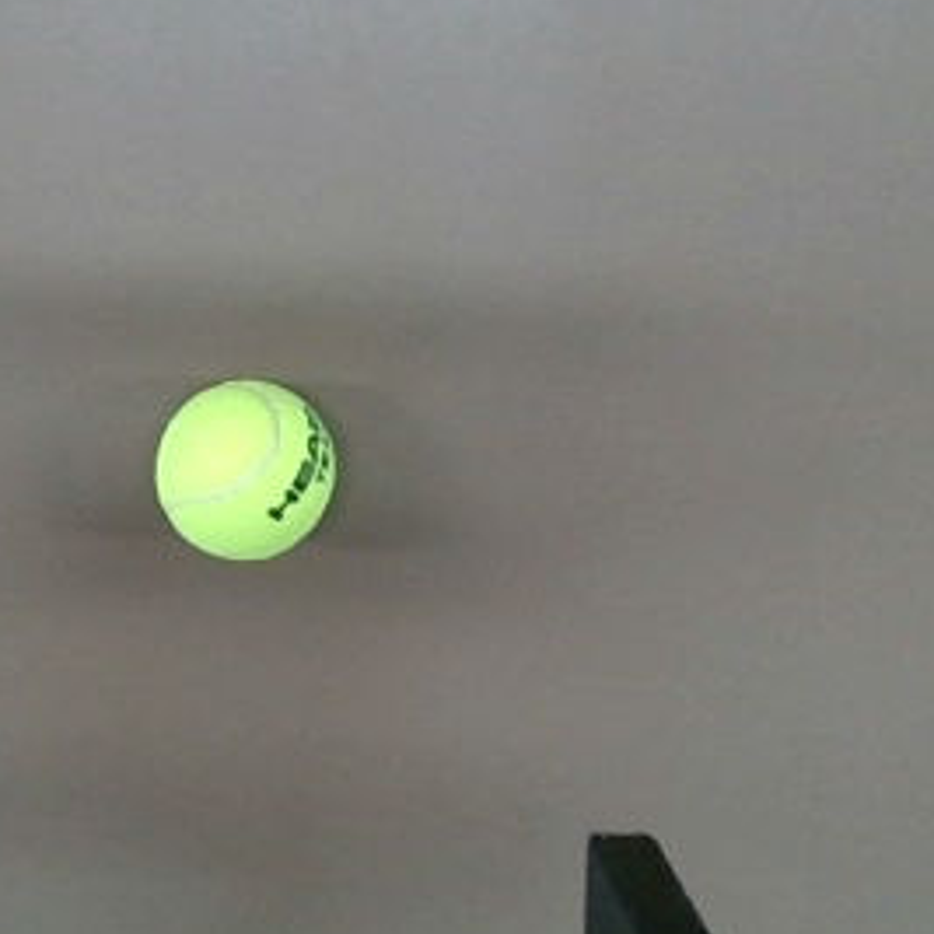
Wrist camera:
More than 5 centimeters wide: is that true of the tennis ball?
Answer:
Yes
